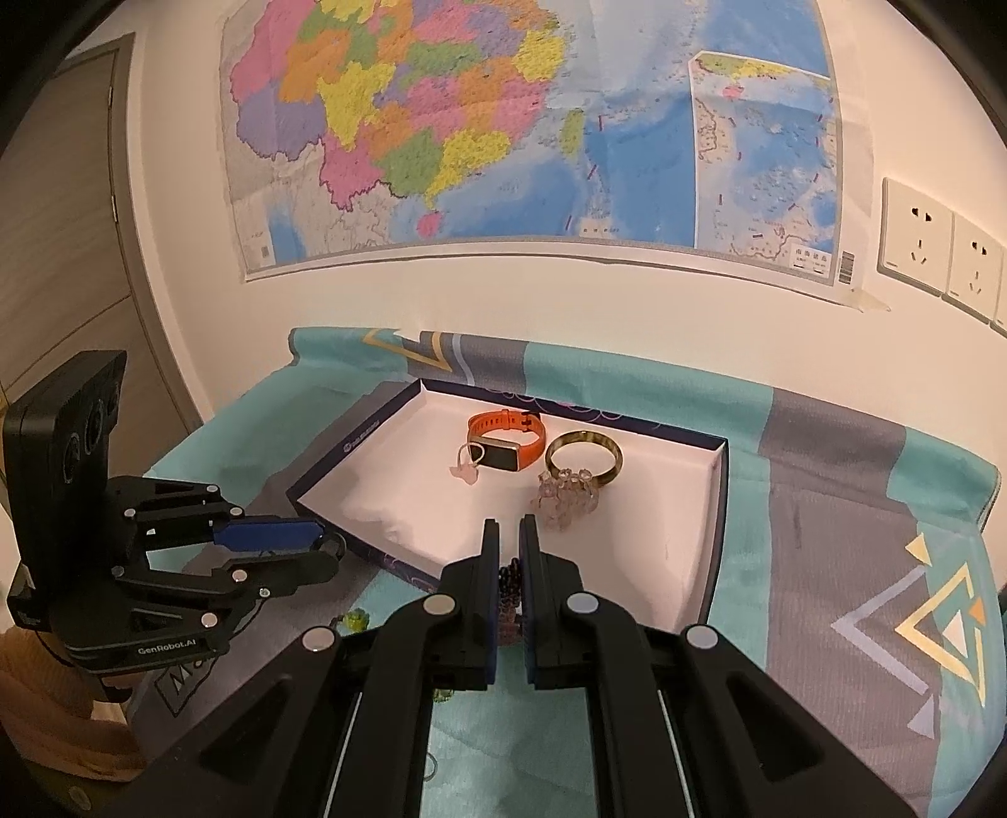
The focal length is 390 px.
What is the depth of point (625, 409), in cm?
37.2
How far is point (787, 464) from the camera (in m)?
0.270
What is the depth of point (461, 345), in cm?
43.3
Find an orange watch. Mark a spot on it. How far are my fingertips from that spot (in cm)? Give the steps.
Where the fingertips would meet: pixel (509, 541), depth: about 12.9 cm
Orange watch: pixel (495, 452), depth: about 30.3 cm
Ahead = object depth - fingertip depth = 30.3 - 12.9 = 17.4 cm
Right of the fingertips: about -1.0 cm
Down from the fingertips: about -2.3 cm
Straight-line distance = sqrt(ahead^2 + right^2 + down^2) = sqrt(17.4^2 + (-1.0)^2 + (-2.3)^2) = 17.6 cm
